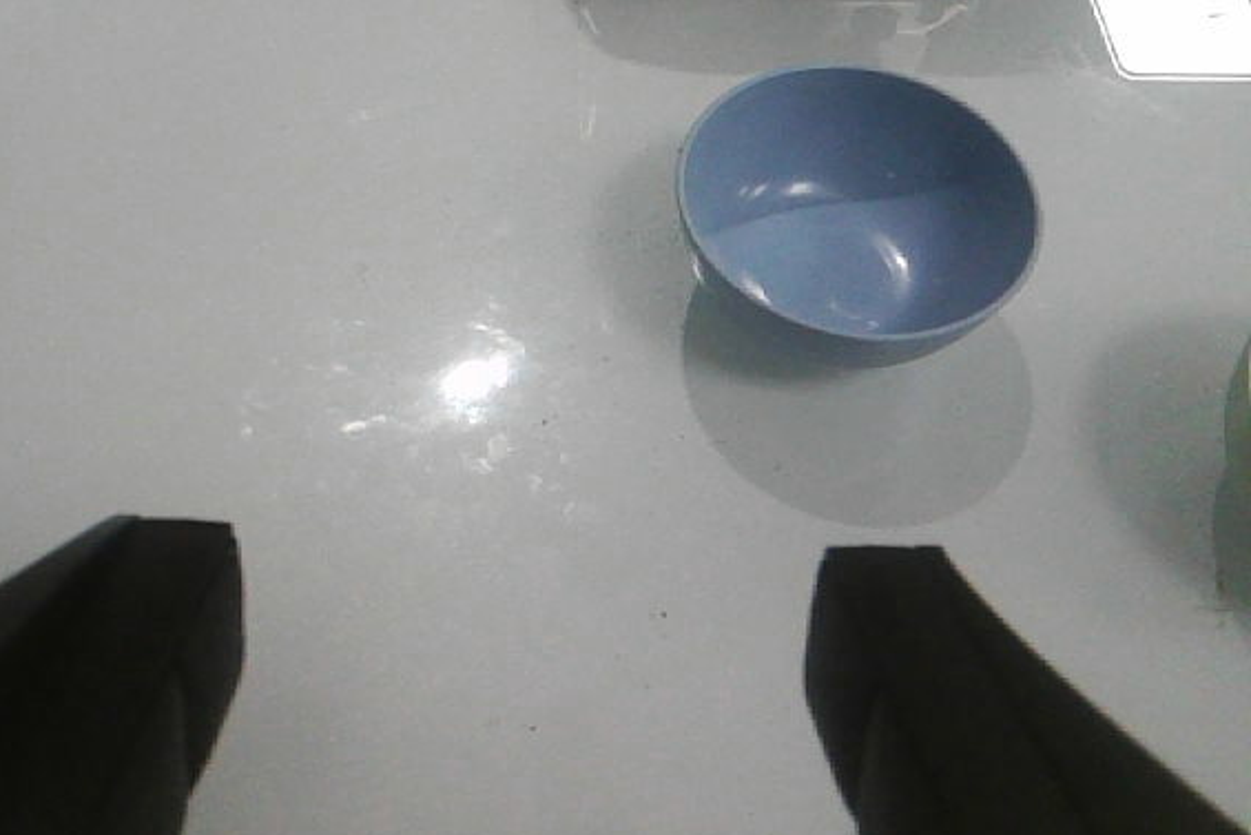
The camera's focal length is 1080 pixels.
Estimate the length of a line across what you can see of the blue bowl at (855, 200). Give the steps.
Real size ≈ 13.5 cm
Edges: (706, 110), (1005, 301)
Apparent size = √((1005 - 706)² + (301 - 110)²) = 355 px
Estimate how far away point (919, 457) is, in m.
0.409
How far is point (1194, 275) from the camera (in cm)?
45.4
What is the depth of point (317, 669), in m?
0.365
